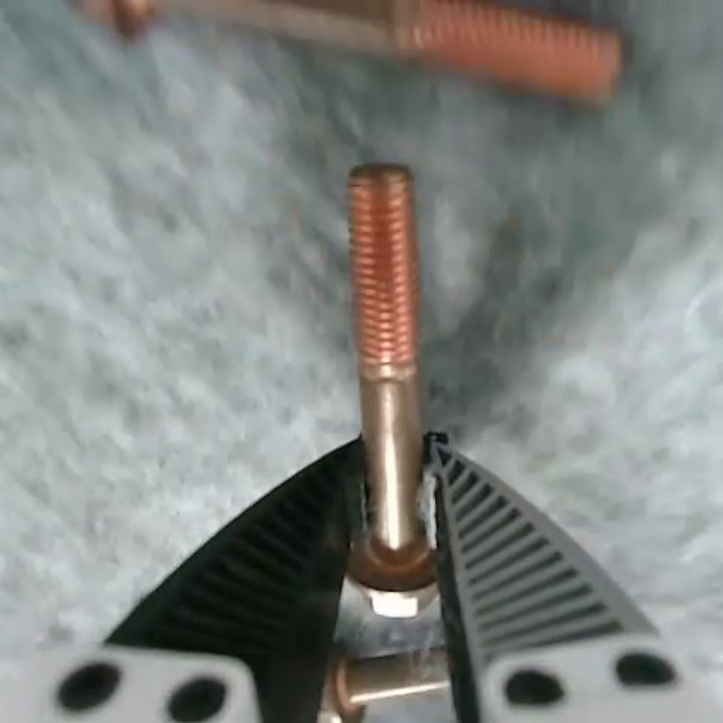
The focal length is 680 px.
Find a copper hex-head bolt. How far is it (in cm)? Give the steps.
Position in the image: (390, 565)
Endpoints: (370, 164), (394, 614)
Size in pixels = √((394 - 370)² + (614 - 164)²) = 451 px
Actual size ≈ 7.8 cm
Distance = focal length · actual size / size in pixels = 680 · 7.8 / 451 = 11.8 cm
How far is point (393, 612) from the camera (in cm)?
12.3
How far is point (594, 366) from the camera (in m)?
0.121
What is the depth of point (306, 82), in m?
0.105
